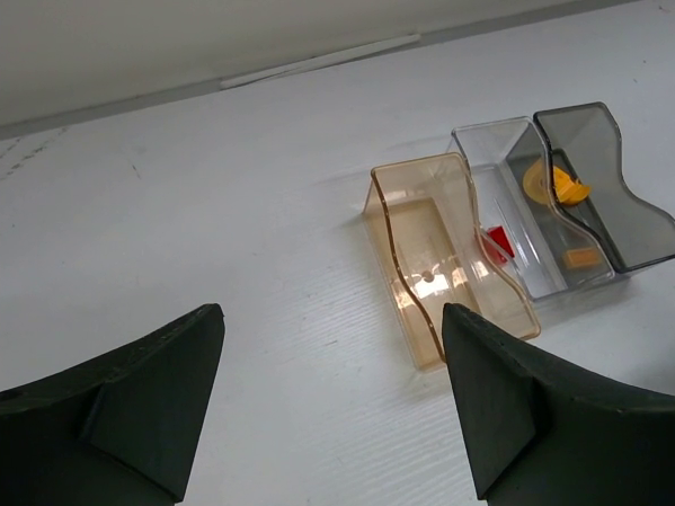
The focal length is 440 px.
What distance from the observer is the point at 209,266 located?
368 mm

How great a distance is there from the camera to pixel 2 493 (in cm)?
5.9

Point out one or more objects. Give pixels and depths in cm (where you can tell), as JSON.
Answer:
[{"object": "small orange brick", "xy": [580, 258], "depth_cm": 39.3}, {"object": "orange wedge", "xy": [570, 192], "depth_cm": 42.0}, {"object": "clear container", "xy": [513, 175]}, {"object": "red brick", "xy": [500, 242]}]

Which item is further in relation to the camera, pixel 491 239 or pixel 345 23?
pixel 345 23

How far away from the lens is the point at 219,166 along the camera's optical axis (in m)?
0.407

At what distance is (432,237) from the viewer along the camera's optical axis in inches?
15.89

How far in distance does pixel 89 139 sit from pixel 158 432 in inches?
15.07

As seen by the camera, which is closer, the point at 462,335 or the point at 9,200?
the point at 462,335

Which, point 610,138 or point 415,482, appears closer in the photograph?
point 415,482

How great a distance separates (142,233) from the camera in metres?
0.373

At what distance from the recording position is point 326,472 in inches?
12.43

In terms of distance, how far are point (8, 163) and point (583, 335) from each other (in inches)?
20.61

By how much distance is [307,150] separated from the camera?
42.6cm

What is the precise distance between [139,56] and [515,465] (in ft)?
1.482

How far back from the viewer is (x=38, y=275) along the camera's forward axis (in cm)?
34.9

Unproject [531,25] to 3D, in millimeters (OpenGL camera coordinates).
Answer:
(238, 280, -540)

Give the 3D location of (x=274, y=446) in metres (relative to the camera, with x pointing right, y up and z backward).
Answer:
(-0.046, -0.142, -0.319)

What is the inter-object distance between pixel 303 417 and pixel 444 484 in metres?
0.116
